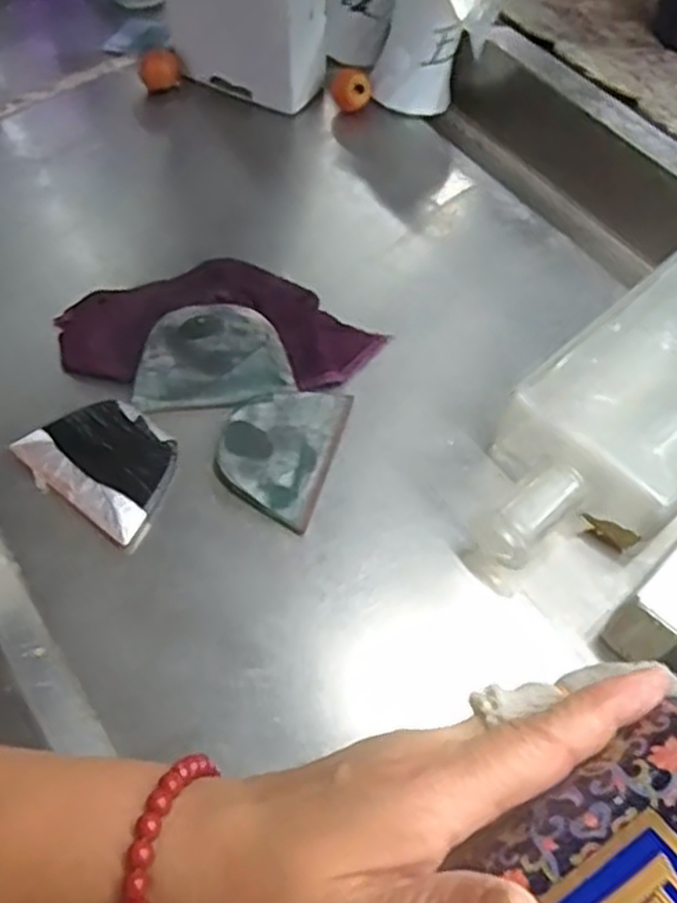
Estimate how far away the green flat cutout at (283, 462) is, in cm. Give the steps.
Edges: (345, 392), (291, 530)
Physical size ≈ 7.7 cm
Size in pixels = √((345 − 291)² + (530 − 392)²) = 148 px
Focal length ≈ 810 px
Distance from the camera = focal length × physical size ÷ size in pixels = 810 × 7.7 ÷ 148 = 42.1 cm
